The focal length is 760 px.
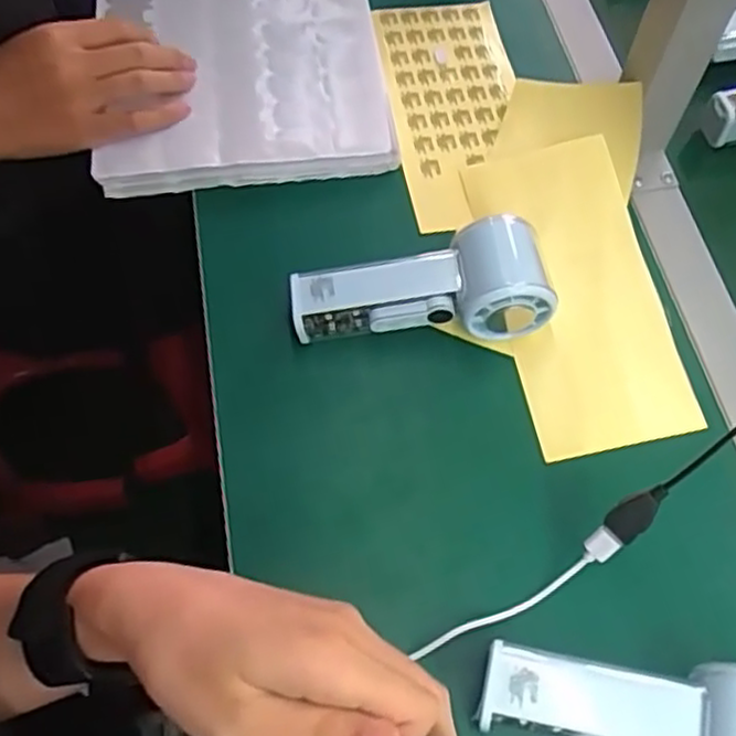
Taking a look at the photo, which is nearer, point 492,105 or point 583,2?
point 492,105

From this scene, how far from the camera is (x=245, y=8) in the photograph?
1.851ft

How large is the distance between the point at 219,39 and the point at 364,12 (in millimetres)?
121

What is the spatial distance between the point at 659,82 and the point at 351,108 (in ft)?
0.71

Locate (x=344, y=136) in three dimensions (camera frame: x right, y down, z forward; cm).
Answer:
(-1.4, -16.3, 53.0)

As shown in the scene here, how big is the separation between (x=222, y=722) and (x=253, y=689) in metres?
0.01

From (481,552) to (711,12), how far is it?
1.146ft

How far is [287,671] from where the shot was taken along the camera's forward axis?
273 millimetres

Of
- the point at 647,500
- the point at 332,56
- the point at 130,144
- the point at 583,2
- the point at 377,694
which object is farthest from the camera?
the point at 583,2

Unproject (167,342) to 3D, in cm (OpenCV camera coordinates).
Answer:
(-24.4, -3.6, 99.9)

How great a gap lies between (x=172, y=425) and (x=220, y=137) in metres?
0.62

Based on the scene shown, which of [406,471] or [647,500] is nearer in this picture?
[647,500]

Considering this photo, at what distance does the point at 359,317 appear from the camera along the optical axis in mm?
460

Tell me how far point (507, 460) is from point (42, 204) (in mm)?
343

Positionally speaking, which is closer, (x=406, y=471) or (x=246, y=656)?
(x=246, y=656)

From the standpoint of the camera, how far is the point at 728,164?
0.58 metres

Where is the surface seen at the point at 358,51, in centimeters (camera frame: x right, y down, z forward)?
(-0.5, -24.7, 58.4)

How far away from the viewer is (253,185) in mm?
520

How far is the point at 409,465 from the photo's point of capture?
439 mm

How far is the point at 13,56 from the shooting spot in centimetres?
47.5

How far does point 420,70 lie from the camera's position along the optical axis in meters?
0.58

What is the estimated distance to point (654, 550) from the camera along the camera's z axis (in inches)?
16.40

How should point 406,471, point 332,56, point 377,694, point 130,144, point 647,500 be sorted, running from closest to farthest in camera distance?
point 377,694
point 647,500
point 406,471
point 130,144
point 332,56
